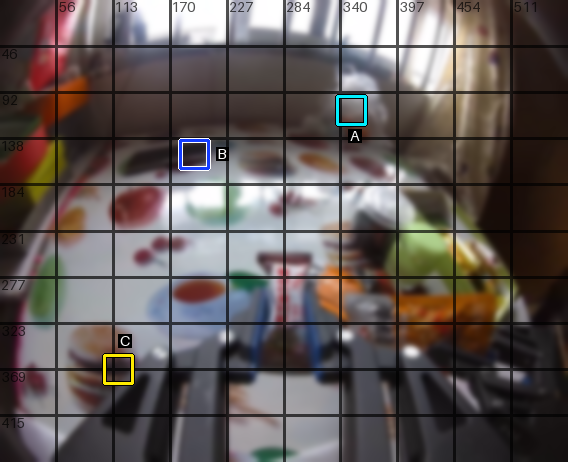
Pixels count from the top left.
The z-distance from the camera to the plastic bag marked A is 43.8 centimeters.
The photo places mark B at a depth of 34.2 centimeters.
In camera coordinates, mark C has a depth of 12.1 centimeters.
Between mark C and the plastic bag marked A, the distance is 60.5 centimeters.
